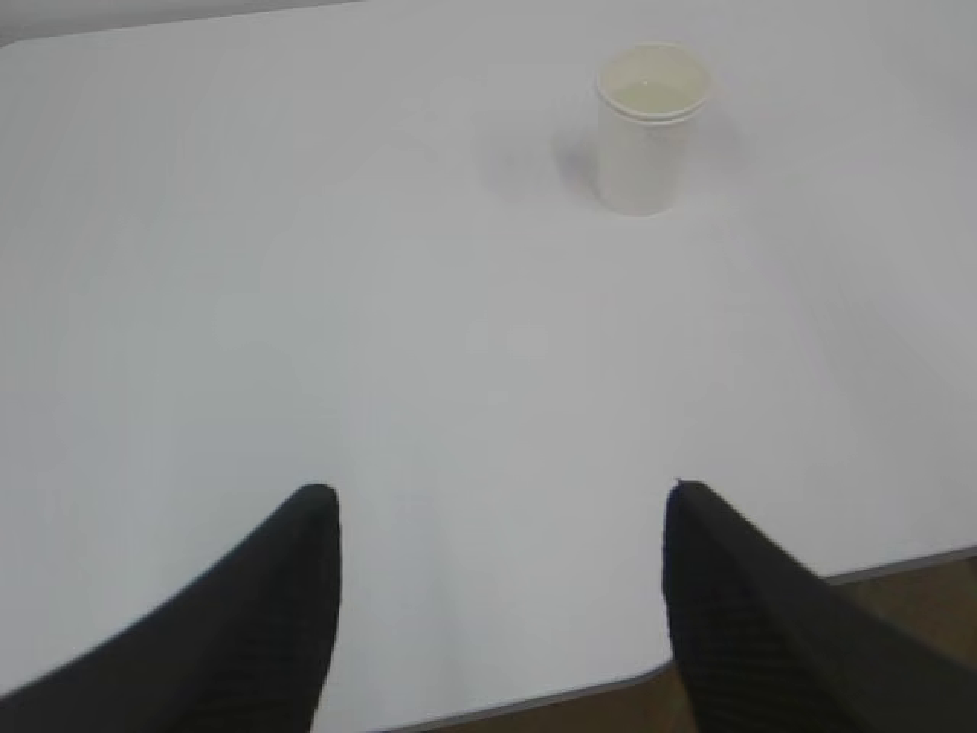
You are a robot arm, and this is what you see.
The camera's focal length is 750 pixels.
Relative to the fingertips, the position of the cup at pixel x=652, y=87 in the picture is higher.
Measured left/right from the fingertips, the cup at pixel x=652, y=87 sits 0.099 m right.
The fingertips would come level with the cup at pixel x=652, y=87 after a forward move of 0.409 m.
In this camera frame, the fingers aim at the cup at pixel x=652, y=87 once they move up.
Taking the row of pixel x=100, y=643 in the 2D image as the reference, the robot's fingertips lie above it.
